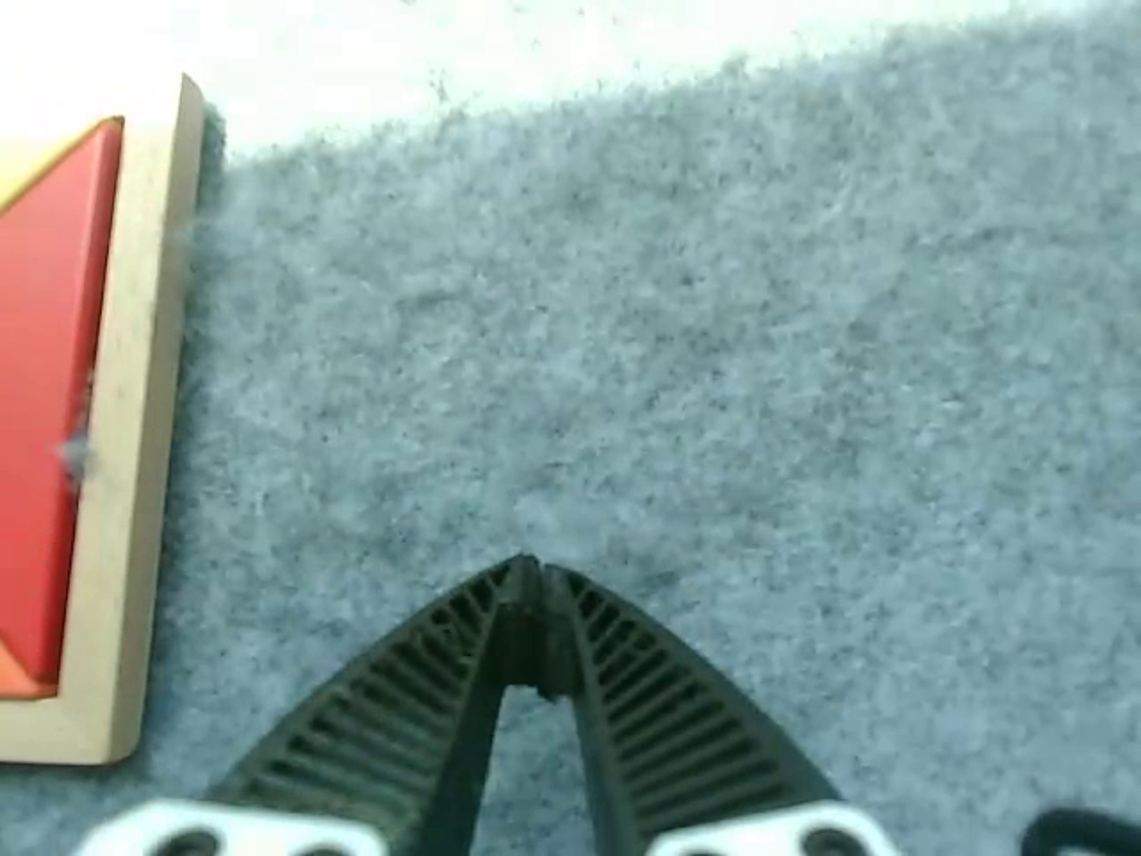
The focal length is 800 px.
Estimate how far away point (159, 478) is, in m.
0.14
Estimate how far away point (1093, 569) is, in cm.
13.2
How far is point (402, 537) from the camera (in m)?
0.14
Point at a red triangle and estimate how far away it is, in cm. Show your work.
Position in the image: (57, 227)
Edge pixels: (5, 646), (63, 159)
Apparent size = √((63 - 5)² + (646 - 159)²) = 490 px
Actual size ≈ 8.4 cm
Depth = focal length × actual size / apparent size = 800 × 8.4 / 490 = 13.7 cm
